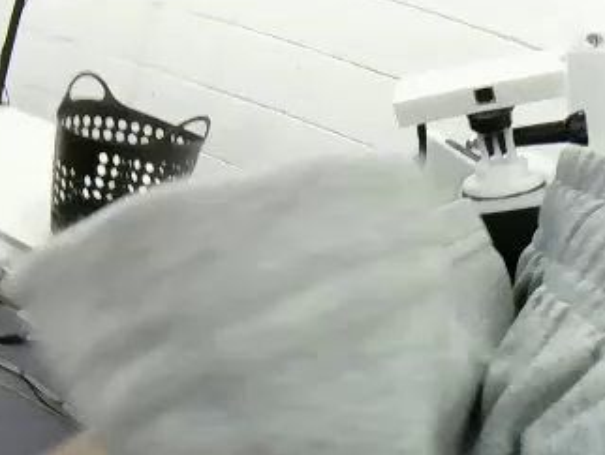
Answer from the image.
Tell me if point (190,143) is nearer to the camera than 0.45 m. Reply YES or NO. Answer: NO
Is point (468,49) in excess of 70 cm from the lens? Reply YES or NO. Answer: YES
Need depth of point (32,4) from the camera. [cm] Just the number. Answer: 218.5
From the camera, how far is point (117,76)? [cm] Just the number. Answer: 206.8
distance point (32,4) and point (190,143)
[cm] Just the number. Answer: 158.3
